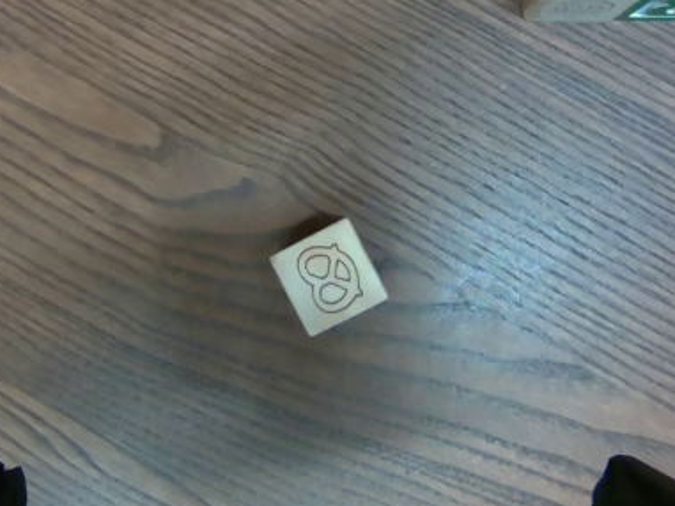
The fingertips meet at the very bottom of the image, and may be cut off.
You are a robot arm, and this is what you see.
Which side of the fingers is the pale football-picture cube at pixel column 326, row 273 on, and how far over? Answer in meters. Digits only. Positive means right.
+0.014
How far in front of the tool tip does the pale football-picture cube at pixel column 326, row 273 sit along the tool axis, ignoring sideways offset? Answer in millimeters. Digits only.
102
